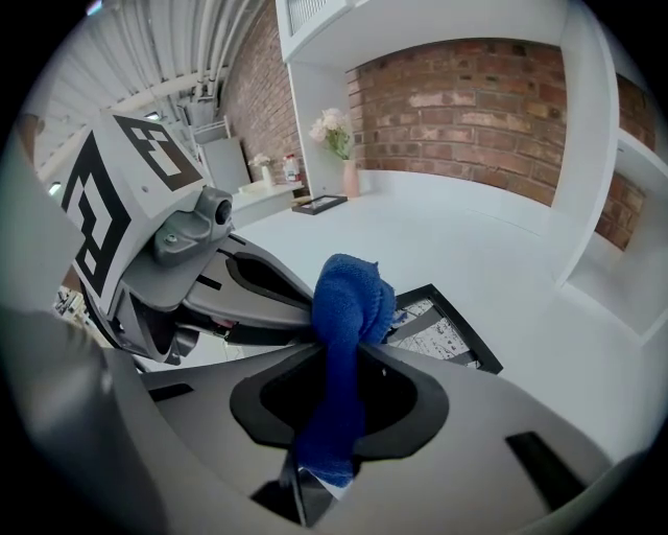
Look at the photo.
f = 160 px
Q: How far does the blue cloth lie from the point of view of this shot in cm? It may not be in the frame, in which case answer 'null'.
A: Depth: 11.8 cm.
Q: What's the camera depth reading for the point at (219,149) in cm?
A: Close to 146.7 cm.
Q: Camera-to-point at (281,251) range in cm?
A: 29.5 cm or so.
